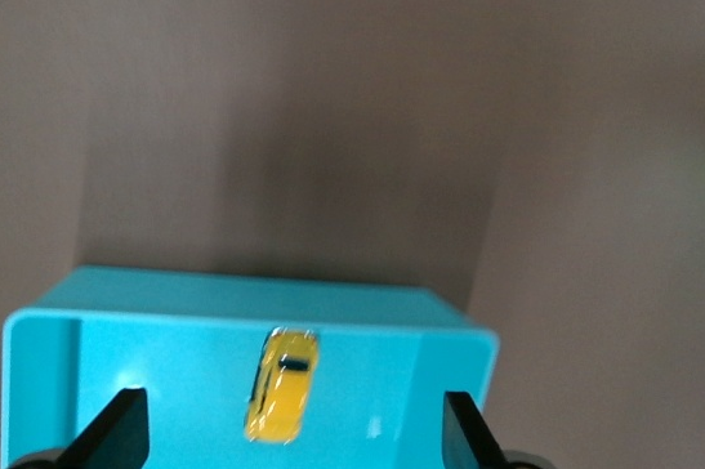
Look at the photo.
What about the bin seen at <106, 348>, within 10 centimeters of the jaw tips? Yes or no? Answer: no
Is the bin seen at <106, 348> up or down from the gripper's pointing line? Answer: down
